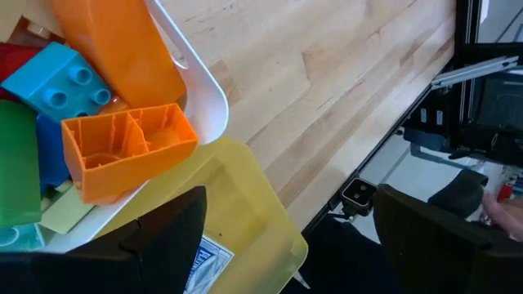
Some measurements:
Input: If the gripper moves 2.7 in in the direction it points, is it still short of the blue block seen at (x=60, y=82), or not? Return a boolean.
Output: false
Input: What advance is still needed to bring the fingertips level with the orange block seen at (x=130, y=147) in inches?
Output: ~2.0 in
Input: Checking alignment with the orange block seen at (x=130, y=147): does the arm go left or right?
Output: left
Input: Relative to the TCP, is the blue block seen at (x=60, y=82) off to the right? Return a boolean.
Output: false
